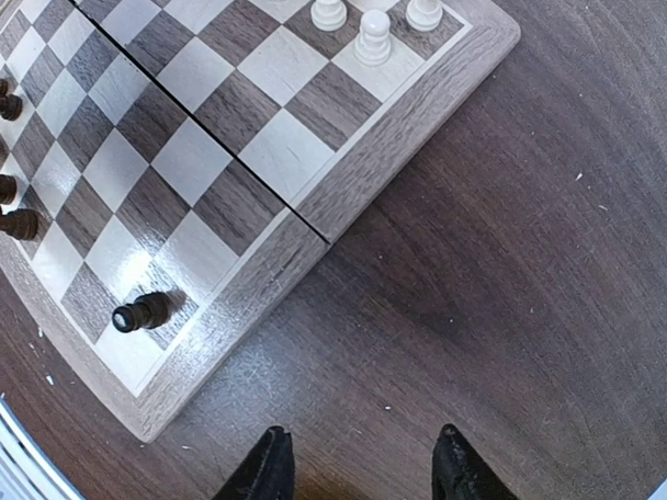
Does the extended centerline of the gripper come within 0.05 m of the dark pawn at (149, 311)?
No
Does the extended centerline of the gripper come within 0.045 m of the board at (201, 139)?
No
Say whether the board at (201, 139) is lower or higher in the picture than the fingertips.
Higher
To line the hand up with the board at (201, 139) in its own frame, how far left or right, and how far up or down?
Left by 0.069 m / up by 0.069 m
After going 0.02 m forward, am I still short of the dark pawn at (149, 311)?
Yes
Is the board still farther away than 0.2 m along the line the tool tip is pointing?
No
